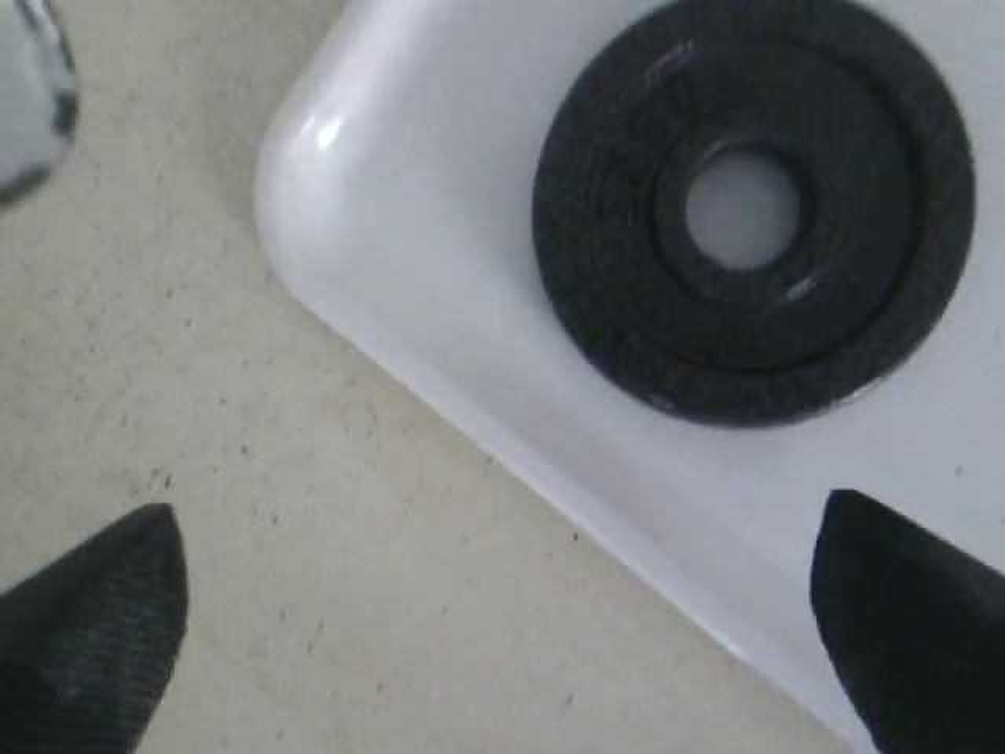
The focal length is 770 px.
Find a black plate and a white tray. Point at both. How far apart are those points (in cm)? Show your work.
Black plate: at (752, 206), depth: about 17.5 cm
White tray: at (457, 253), depth: about 18.8 cm
Offset across the image: about 6.8 cm
Depth offset = 18.8 - 17.5 = 1.3 cm
Total distance = sqrt(offset across the image^2 + depth offset^2) = sqrt(6.8^2 + 1.3^2) = 6.9 cm
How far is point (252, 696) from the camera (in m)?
0.20
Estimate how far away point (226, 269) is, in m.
0.20
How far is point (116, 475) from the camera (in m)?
0.20
